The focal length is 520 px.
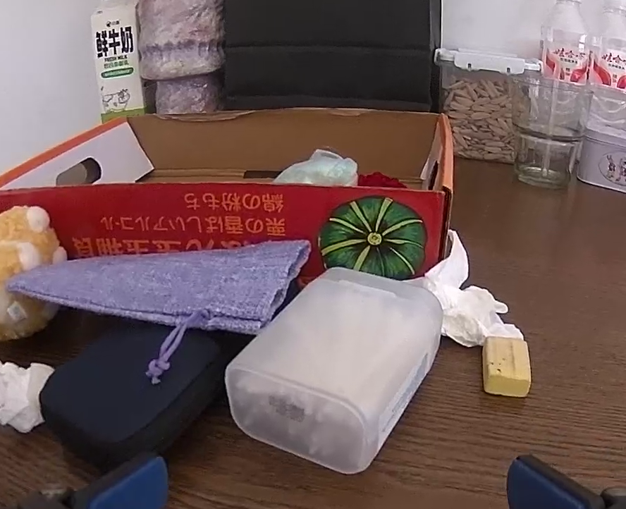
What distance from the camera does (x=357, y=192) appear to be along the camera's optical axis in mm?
270

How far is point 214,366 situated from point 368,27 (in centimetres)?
46.3

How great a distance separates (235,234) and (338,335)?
11.6cm

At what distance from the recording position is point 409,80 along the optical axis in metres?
0.556

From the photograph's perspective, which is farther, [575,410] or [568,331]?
[568,331]

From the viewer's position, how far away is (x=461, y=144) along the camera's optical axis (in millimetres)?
577

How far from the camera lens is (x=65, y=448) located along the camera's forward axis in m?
0.201

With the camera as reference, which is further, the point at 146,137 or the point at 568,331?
the point at 146,137

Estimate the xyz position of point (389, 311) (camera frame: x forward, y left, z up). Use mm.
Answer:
(215, -32, -24)

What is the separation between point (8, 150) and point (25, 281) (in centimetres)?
89.5

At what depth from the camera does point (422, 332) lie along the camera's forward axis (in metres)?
0.209

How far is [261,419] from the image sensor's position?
19.6 cm

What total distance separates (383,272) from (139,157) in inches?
13.43

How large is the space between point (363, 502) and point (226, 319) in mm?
92

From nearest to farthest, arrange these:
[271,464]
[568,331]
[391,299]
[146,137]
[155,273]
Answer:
[271,464] < [391,299] < [155,273] < [568,331] < [146,137]

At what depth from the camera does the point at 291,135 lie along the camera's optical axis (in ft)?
1.623

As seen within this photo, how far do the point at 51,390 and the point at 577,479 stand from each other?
8.72 inches

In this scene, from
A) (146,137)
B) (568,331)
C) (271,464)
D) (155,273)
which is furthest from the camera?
(146,137)

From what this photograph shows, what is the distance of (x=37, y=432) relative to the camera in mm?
210

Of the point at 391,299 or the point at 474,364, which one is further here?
the point at 474,364

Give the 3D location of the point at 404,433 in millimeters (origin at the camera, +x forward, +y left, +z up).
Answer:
(207, -38, -74)

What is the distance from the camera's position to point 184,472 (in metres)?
0.190

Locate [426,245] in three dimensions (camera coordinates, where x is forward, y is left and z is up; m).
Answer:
(0.277, -0.061, 0.005)
